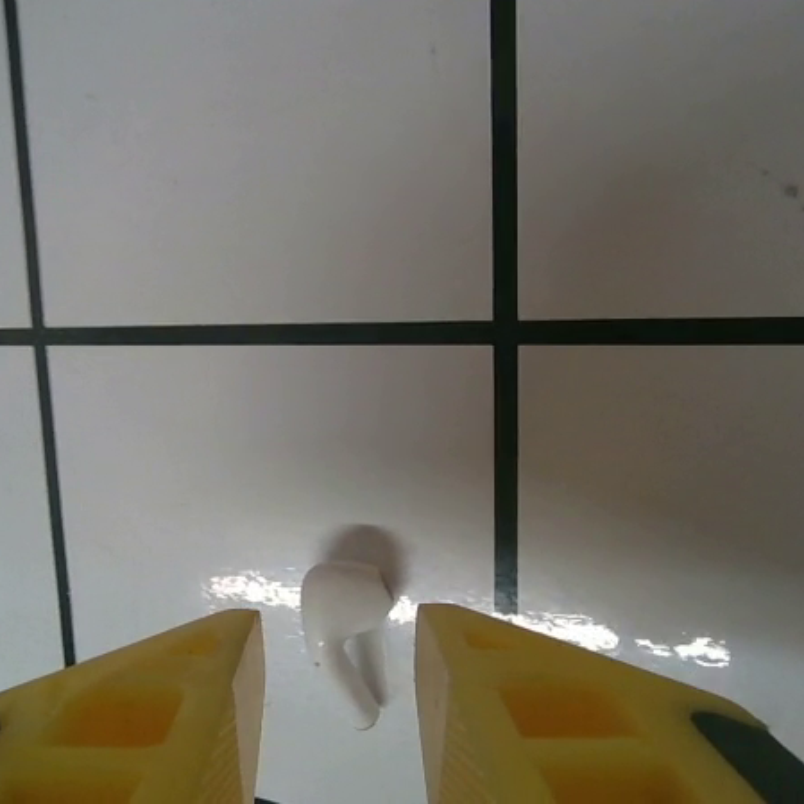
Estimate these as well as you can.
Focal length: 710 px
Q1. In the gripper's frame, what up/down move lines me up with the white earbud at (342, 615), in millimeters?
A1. down 24

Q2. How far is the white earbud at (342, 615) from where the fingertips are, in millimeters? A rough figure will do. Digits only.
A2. 38

